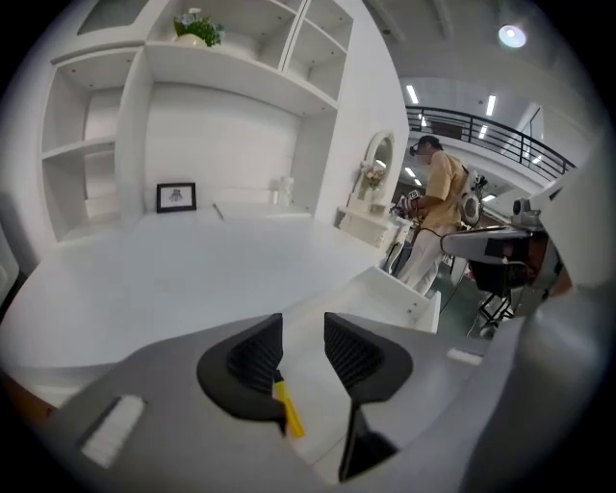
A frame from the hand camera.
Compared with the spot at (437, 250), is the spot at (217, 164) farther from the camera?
no
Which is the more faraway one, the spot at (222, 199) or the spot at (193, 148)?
the spot at (222, 199)
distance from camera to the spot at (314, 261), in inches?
about 13.0 in
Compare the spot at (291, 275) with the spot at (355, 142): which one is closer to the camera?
the spot at (291, 275)
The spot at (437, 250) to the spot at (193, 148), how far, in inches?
about 59.1 in
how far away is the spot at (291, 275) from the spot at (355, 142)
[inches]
about 47.2 in
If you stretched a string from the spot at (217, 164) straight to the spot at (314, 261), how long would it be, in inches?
about 22.4 in
